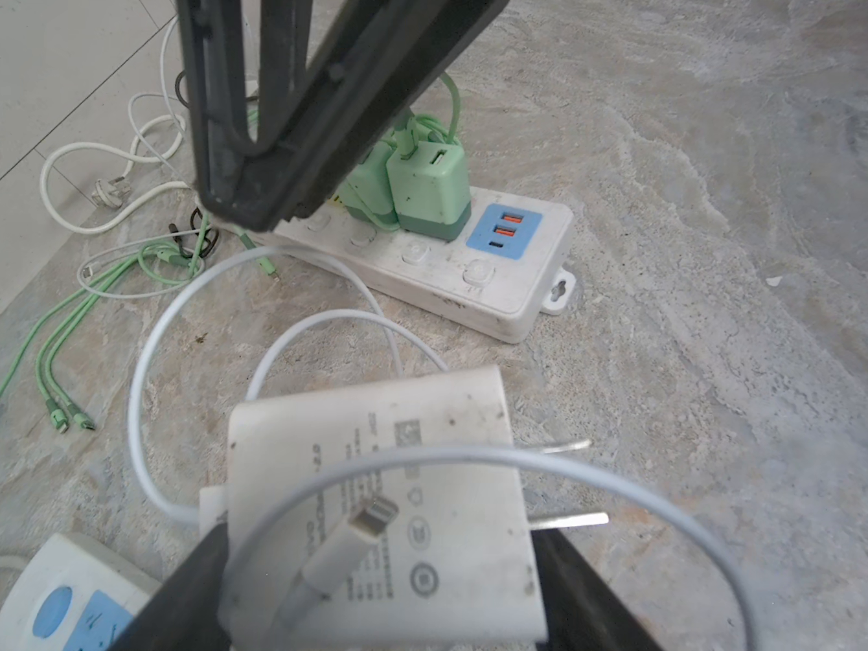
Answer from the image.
| the blue-socket strip at (505, 228) side relative to gripper (left/right) | right |
| distance, fingertips to the white power strip at (484, 280) | 16.5cm |
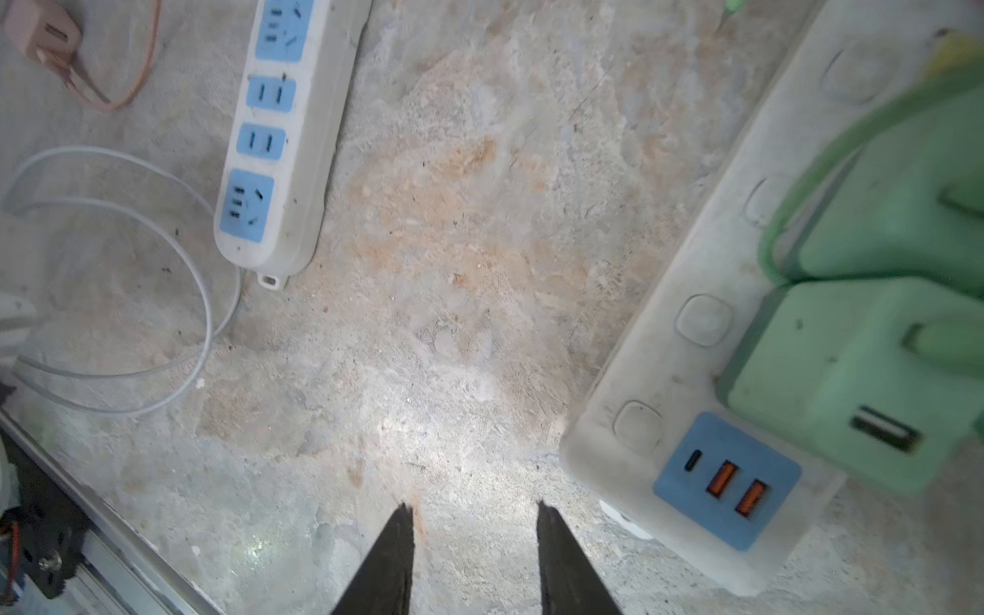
| the white power strip at (305, 33) side relative to gripper (left/right) | left |
